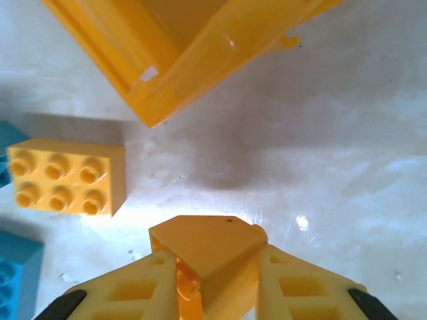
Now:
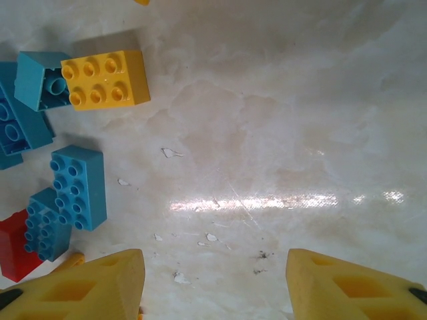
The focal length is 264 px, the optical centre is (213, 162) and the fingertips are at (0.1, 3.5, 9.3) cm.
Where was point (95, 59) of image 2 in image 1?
[67, 160]
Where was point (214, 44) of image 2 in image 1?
[218, 161]
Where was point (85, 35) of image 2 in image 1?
[46, 109]
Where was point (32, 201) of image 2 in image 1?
out of view
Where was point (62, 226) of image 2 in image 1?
out of view
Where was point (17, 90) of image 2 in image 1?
out of view
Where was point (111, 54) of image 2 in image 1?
[92, 158]
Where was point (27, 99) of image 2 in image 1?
out of view
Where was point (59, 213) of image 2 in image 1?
out of view
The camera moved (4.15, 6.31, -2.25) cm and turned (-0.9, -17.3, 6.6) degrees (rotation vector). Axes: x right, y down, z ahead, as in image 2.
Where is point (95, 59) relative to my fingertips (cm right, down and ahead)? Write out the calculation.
In image 1: (67, 160)
Lens distortion: small
Corrected for the turn = (67, 160) rotated by (0.9, 17.3, -6.6) degrees = (159, 167)
Disparity in y = 167 - 59 = 108 px
Pixels from centre = 167 - 162 = 5 px
Depth = (focal length * move down - pixels from centre * move ahead) / disparity = (264 * 6.31 - 5 * (-2.25)) / 108 = (1665.84 - (-11.25)) / 108 = 1677.09 / 108 = 15.5 cm
Right of the camera = (x - centre x) * depth / focal length = (95 - 213) * 15.5 / 264 = -6.9 cm
Down from the camera = (y - centre y) * depth / focal length = (59 - 162) * 15.5 / 264 = -6.0 cm
From the fingertips = (right, down, depth) - fingertips = (-6.9, -6.0, 15.5) - (0.1, 3.5, 9.3) = (-7.0, -9.5, 6.2) cm
Between the fingers? no
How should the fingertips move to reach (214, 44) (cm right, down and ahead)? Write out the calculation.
In image 1: (218, 161)
Lens distortion: small
Corrected for the turn = (218, 161) rotated by (0.9, 17.3, -6.6) degrees = (300, 151)
Disparity in y = 151 - 44 = 107 px
Pixels from centre = 151 - 162 = -11 px
Depth = (focal length * move down - pixels from centre * move ahead) / disparity = (264 * 6.31 - (-11) * (-2.25)) / 107 = (1665.84 - 24.75) / 107 = 1641.09 / 107 = 15.3 cm
Right of the camera = (x - centre x) * depth / focal length = (214 - 213) * 15.3 / 264 = 0.1 cm
Down from the camera = (y - centre y) * depth / focal length = (44 - 162) * 15.3 / 264 = -6.8 cm
From the fingertips = (right, down, depth) - fingertips = (0.1, -6.8, 15.3) - (0.1, 3.5, 9.3) = (0.0, -10.3, 6.0) cm
Between the fingers? no
